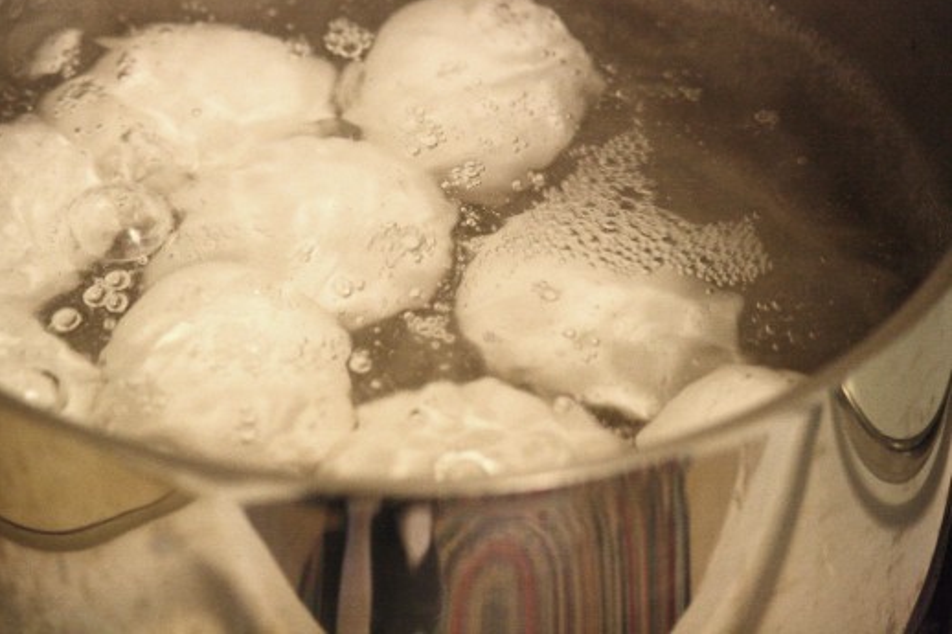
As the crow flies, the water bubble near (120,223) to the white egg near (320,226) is 3.8 centimetres.
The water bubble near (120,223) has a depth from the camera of 35.4 centimetres.
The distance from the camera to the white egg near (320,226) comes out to 34.7 centimetres.
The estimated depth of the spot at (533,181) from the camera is 36.4 centimetres.
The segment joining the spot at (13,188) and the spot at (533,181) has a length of 9.8 centimetres.
